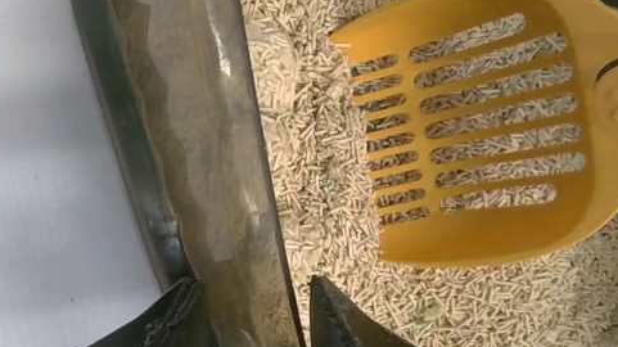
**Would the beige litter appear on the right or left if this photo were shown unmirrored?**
right

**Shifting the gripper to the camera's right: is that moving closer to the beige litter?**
yes

